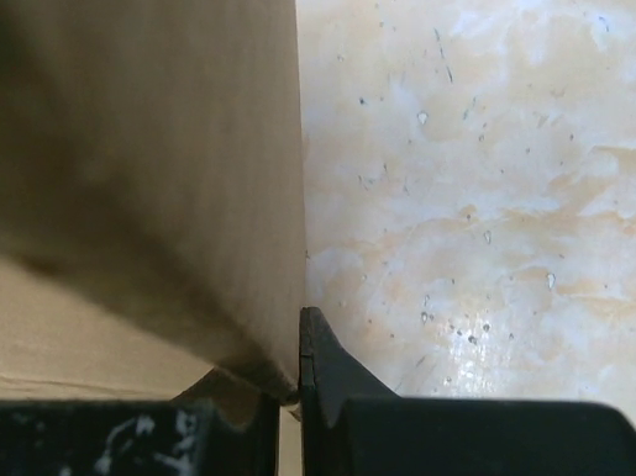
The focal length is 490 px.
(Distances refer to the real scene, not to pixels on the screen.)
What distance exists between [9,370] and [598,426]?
23.2 cm

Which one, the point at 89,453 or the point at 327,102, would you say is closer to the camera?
the point at 89,453

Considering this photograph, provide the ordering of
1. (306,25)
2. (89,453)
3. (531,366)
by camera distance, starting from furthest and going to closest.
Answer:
(306,25)
(531,366)
(89,453)

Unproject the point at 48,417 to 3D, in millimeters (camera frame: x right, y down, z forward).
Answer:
(-19, 13, 33)

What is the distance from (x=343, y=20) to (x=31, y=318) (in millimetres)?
186

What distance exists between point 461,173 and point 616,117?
6.6 centimetres

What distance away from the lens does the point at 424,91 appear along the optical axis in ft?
0.683

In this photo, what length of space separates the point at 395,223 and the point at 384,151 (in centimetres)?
3.1

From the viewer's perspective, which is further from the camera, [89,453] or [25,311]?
[25,311]

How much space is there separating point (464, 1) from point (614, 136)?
3.29 inches

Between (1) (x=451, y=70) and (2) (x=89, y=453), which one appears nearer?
(2) (x=89, y=453)

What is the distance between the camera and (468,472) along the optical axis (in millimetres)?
32

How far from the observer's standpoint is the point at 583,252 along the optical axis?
0.195 metres

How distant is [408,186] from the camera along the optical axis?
0.670 ft

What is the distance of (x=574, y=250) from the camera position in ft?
0.642

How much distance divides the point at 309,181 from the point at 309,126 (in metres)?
0.024

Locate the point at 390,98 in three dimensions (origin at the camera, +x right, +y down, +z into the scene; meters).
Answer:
(0.031, -0.059, 0.209)

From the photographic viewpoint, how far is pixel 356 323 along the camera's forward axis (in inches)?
7.84

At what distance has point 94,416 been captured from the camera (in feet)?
0.109

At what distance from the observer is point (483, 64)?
0.208 metres

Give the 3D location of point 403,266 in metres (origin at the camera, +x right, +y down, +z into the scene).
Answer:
(0.035, 0.012, 0.200)

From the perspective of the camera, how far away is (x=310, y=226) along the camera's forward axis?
20.5 cm

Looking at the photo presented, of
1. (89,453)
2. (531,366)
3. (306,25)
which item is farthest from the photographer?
(306,25)
